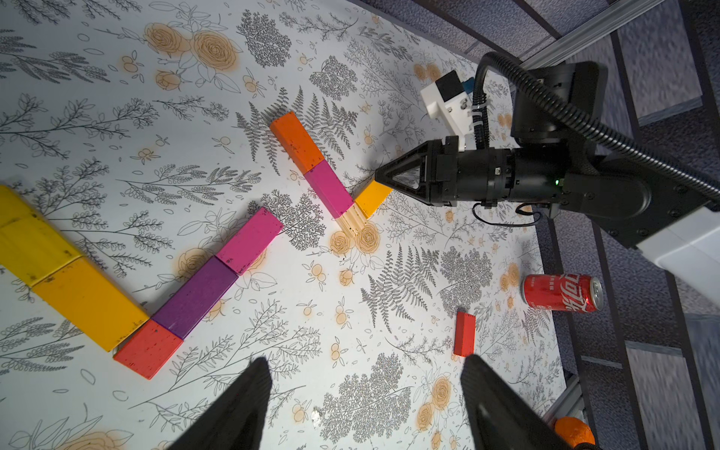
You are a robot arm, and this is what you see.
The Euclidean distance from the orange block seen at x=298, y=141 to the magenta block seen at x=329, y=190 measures 6.1 centimetres.
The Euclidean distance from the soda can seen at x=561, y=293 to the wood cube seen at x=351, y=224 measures 42.5 centimetres.
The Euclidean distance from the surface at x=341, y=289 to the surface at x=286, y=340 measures 7.8 centimetres.
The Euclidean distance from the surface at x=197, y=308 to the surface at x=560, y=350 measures 80.5 centimetres.
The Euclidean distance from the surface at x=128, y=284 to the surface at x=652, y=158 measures 39.9 centimetres.
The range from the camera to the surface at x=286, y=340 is 25.9 centimetres.
